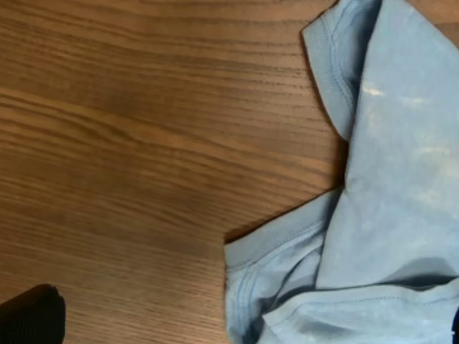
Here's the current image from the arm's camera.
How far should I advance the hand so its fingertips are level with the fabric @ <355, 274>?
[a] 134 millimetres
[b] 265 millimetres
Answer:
[a] 134 millimetres
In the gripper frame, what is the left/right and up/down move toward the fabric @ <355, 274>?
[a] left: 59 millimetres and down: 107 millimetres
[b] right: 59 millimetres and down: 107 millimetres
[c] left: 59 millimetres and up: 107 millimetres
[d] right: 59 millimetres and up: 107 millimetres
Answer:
[b] right: 59 millimetres and down: 107 millimetres
